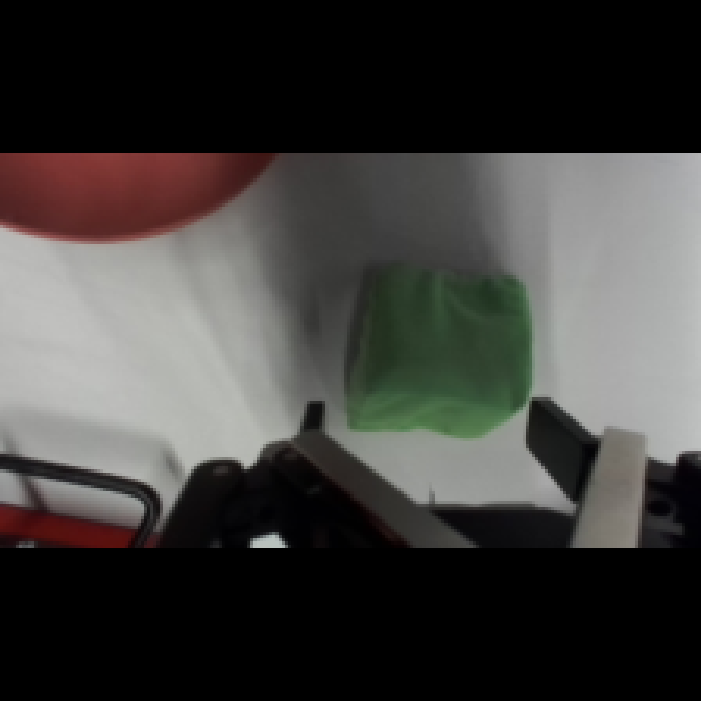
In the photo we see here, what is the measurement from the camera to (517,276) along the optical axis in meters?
0.191

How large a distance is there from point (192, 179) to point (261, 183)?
35 mm

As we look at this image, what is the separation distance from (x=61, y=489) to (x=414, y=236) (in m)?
0.255

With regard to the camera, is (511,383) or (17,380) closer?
(511,383)

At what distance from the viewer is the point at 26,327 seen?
0.196 m

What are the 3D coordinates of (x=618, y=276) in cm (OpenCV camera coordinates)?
(13.5, -4.0, 19.2)

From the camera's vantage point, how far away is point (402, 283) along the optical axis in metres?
0.175

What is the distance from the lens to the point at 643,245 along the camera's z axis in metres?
0.187

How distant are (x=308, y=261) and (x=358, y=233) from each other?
0.028 metres

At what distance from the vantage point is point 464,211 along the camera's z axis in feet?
0.591

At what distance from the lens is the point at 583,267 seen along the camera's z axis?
0.190 m

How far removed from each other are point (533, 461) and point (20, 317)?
0.969 feet

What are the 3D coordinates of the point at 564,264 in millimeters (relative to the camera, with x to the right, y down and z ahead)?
(107, -46, 189)

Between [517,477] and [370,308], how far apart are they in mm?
146

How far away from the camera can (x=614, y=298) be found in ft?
0.642

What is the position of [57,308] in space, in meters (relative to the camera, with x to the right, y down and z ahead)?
(-0.150, -0.024, 0.193)

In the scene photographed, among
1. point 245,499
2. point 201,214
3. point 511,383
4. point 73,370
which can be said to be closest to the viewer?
point 245,499

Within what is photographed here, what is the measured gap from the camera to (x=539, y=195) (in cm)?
17.8

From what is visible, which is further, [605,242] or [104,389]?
[104,389]

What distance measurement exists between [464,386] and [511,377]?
0.074ft

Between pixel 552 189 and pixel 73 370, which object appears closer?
pixel 552 189

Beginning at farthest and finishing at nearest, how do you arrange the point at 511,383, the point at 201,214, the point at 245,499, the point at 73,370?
1. the point at 73,370
2. the point at 511,383
3. the point at 201,214
4. the point at 245,499

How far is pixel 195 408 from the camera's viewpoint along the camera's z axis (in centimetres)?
21.4
